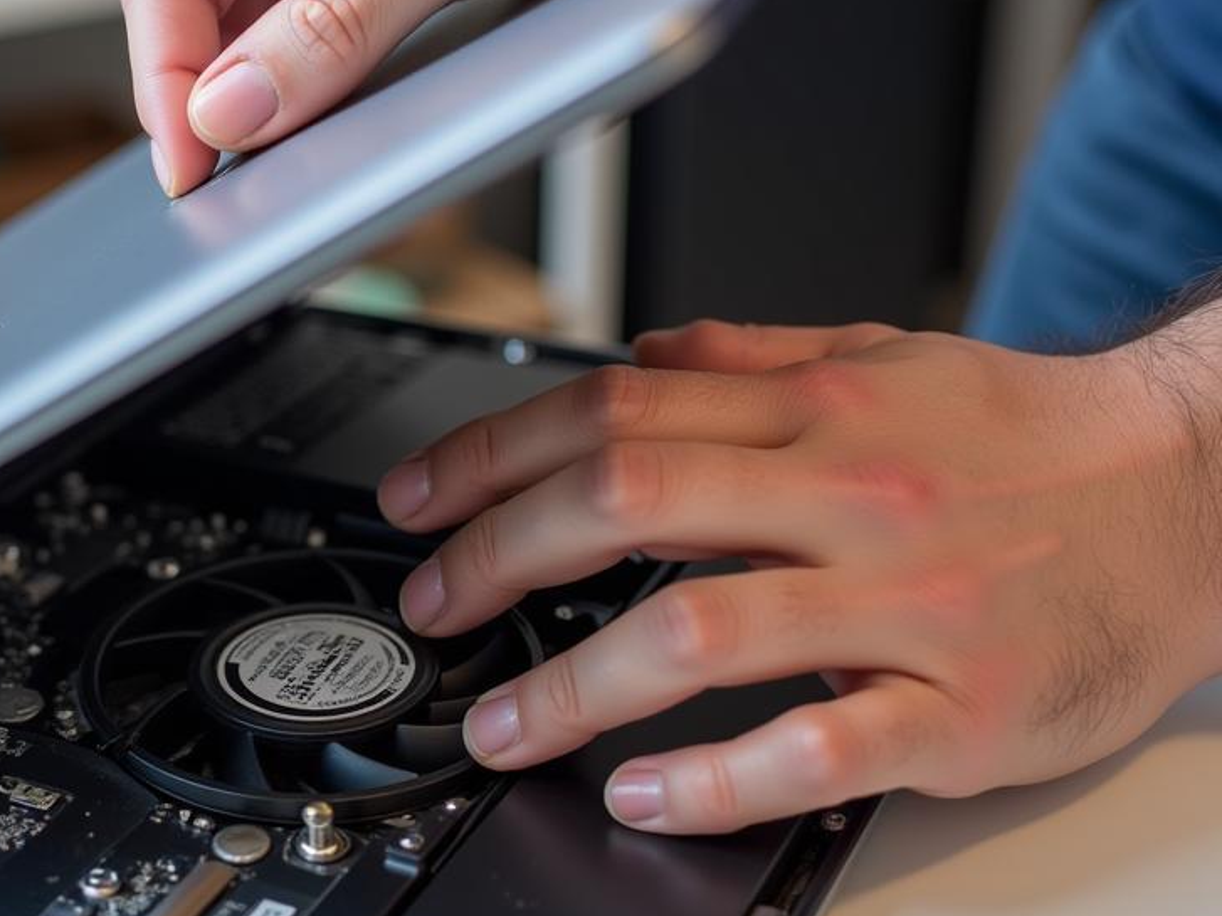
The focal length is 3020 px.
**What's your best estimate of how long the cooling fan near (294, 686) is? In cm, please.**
I'd put the cooling fan near (294, 686) at 8.3 cm.

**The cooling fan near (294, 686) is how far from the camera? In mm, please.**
Its depth is about 551 mm.

